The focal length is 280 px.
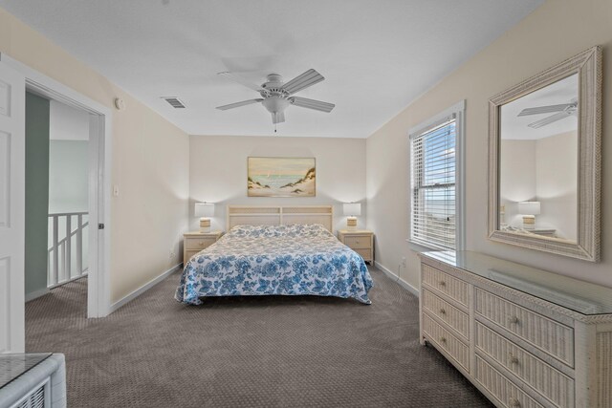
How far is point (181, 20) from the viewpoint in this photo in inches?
79.2

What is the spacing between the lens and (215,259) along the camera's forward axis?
130 inches

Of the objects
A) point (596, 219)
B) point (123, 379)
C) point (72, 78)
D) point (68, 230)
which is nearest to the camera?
point (596, 219)

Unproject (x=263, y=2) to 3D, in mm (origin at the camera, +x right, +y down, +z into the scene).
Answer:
(-278, -1320, 1835)

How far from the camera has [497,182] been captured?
218 cm

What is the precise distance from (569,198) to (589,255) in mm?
335

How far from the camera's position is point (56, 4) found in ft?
6.13

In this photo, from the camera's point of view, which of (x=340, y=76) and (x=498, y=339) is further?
(x=340, y=76)

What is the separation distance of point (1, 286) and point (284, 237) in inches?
135

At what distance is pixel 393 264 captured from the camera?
14.2 ft

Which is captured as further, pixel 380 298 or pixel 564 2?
pixel 380 298

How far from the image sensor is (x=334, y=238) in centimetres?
459

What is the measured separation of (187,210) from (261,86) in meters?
3.44

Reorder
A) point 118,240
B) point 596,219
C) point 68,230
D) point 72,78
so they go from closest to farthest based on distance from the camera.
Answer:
point 596,219 → point 72,78 → point 118,240 → point 68,230

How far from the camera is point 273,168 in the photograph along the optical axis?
5527mm

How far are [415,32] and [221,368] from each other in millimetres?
2918

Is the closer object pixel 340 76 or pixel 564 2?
pixel 564 2

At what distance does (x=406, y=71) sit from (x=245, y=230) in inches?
137

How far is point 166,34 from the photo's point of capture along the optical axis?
2.18 m

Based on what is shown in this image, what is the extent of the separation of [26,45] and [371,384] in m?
3.51

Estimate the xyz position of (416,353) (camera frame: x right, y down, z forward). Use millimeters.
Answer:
(892, 1205, 2266)

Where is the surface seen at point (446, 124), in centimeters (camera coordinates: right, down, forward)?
(147, -83, 294)

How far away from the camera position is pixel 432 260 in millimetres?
2205
